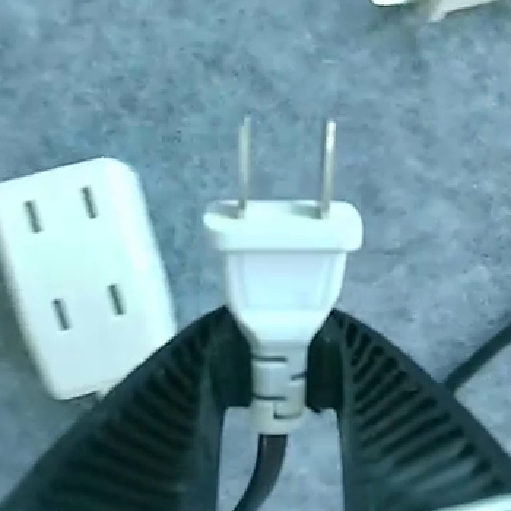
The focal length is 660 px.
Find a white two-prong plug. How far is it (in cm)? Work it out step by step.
Location: (286, 247)
Opposite edges: (225, 287), (346, 257)
Span in pixels = sqrt((346 - 225)^2 + (287 - 257)^2) = 125 px
Actual span ≈ 2.1 cm
Depth = focal length * actual span / span in pixels = 660 * 2.1 / 125 = 11.1 cm
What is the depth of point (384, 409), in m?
0.097
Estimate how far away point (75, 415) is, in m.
0.153
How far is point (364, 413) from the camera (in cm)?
9.7
